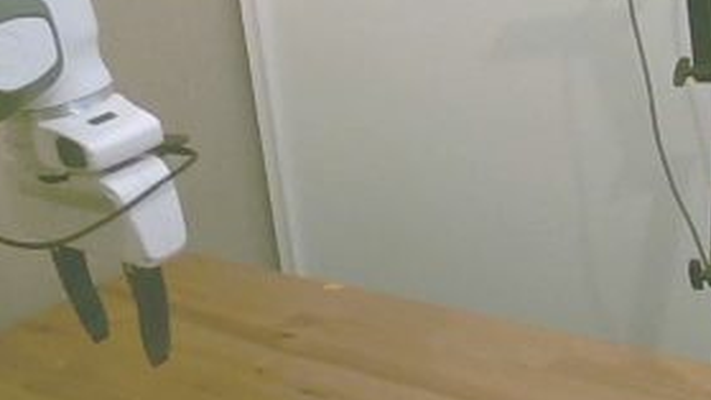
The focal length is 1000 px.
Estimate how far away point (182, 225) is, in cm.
74.2
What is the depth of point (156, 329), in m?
0.791
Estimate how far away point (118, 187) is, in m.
0.712
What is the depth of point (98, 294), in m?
0.858
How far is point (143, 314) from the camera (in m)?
0.778
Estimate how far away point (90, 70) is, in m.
0.749
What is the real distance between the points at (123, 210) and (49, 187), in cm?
11.6
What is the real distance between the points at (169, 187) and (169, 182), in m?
0.004
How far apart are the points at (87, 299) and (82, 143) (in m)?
0.194
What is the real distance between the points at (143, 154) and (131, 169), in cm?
2.1
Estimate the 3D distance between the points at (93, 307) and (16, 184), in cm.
12.2
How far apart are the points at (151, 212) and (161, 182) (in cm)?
2.4
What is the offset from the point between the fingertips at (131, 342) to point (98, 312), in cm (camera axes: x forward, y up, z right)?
2.3, 2.2, -3.3
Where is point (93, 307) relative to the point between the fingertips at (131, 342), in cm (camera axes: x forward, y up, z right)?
1.9, 2.7, -3.6
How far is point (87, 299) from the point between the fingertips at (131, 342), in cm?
5.4
